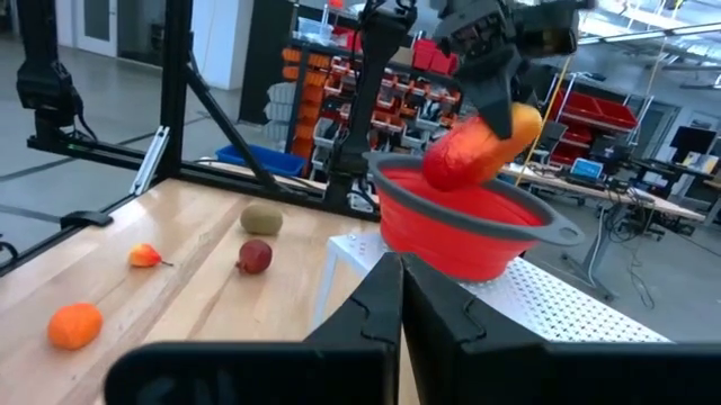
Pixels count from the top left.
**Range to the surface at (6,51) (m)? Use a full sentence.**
The camera depth at the surface at (6,51) is 4.30 meters.

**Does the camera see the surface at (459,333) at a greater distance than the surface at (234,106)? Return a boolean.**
false

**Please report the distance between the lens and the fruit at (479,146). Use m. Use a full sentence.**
As far as I can tell, the fruit at (479,146) is 0.34 meters from the camera.

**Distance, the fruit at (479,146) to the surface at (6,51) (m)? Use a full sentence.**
The fruit at (479,146) and the surface at (6,51) sit about 6.14 meters from each other.

